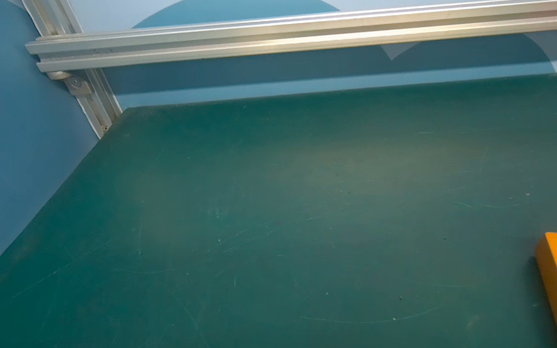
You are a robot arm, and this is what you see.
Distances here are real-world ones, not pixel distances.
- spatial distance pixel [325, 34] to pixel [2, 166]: 0.357m
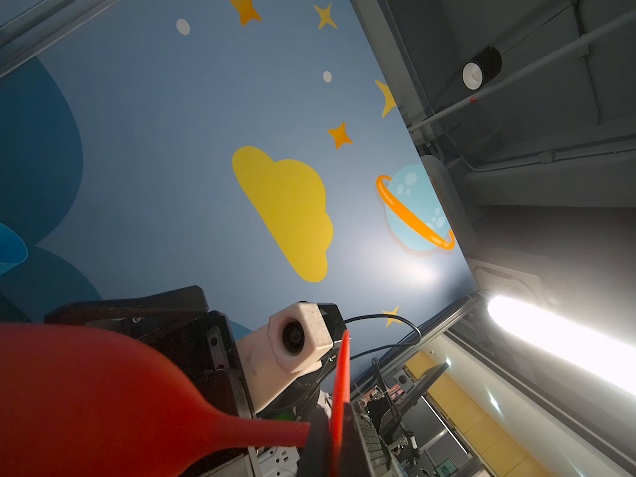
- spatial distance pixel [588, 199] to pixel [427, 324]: 1.784m
